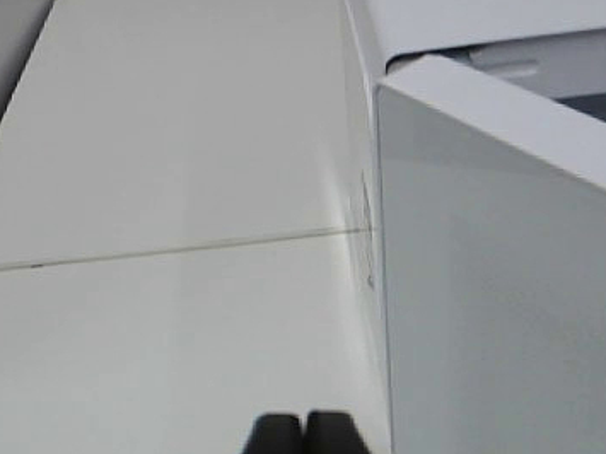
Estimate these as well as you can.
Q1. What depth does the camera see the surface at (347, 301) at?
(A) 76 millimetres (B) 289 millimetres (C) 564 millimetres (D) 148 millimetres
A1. C

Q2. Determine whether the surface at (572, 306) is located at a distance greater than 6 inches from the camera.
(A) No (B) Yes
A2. B

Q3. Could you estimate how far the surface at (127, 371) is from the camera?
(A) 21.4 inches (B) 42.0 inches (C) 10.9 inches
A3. A

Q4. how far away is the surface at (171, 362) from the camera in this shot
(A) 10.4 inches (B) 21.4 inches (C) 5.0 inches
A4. B

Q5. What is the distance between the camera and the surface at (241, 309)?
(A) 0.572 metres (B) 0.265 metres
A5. A

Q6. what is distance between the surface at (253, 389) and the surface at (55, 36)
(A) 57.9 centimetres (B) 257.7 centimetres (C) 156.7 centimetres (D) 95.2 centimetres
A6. A

